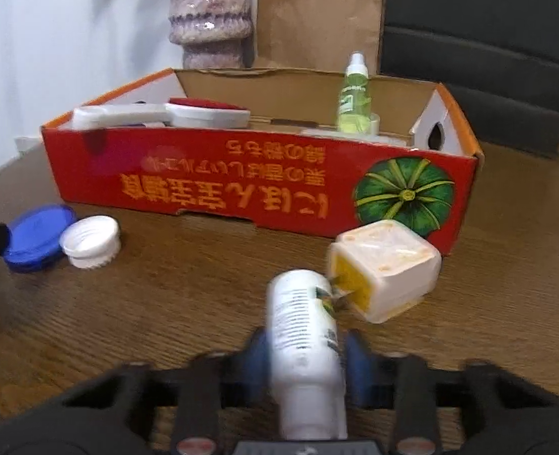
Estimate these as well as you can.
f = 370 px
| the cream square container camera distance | 6.6 inches. |
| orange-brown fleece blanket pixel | No orange-brown fleece blanket visible. |
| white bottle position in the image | <304, 338> |
